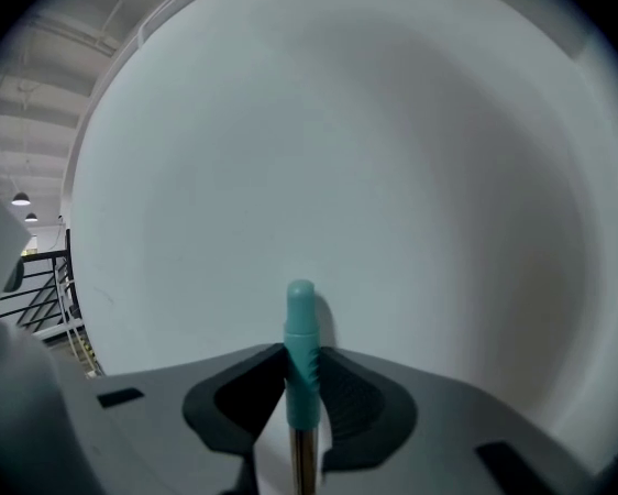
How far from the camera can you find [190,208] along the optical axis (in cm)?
13.2

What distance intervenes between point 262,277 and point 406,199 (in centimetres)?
10.7

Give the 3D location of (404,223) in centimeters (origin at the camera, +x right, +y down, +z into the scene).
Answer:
(5.6, -1.5, 9.1)

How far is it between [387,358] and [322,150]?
0.478 ft

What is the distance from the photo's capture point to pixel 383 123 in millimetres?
92

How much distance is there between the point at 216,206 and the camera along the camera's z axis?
0.124 m

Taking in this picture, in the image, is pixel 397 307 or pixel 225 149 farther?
pixel 225 149

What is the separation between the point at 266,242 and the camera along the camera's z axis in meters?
0.113

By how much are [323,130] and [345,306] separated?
0.118 m

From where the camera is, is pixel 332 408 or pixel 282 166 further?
pixel 282 166

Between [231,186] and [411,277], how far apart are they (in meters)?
0.142

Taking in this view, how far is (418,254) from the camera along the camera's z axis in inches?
3.51

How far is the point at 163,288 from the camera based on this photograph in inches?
5.84

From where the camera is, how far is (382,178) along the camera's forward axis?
94mm

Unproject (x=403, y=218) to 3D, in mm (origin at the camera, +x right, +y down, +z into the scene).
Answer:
(56, -18, 91)

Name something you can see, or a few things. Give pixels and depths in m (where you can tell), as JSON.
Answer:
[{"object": "bare metal shaft", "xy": [301, 463]}, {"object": "teal grip", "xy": [299, 348], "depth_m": 0.093}]

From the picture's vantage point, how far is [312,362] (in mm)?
93

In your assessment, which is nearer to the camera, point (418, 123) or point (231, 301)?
point (418, 123)
